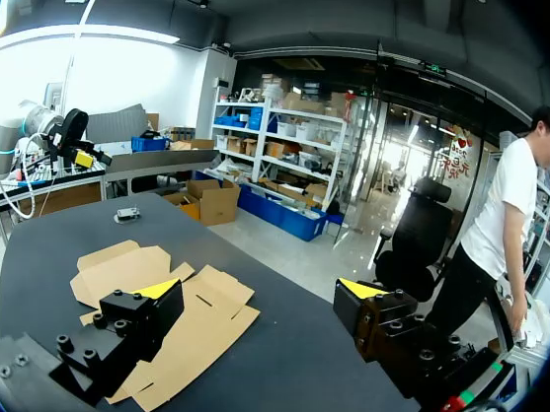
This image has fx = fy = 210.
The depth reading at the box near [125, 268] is 0.4m.
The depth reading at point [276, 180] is 3.1m.
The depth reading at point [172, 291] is 0.1m.
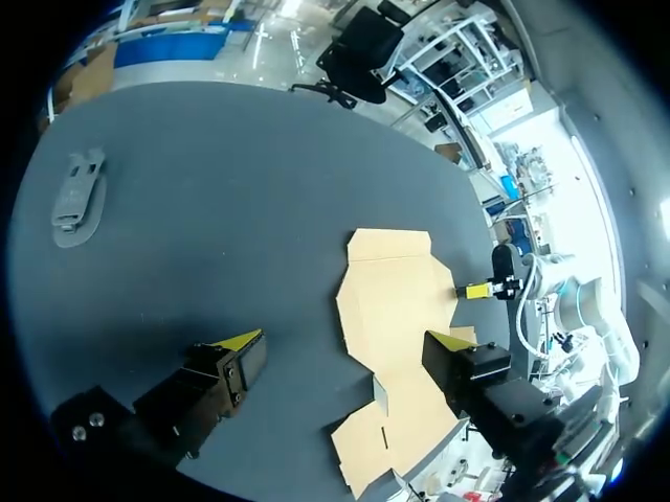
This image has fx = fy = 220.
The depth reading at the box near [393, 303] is 0.3m.
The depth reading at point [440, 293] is 0.4m.
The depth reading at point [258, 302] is 0.2m.
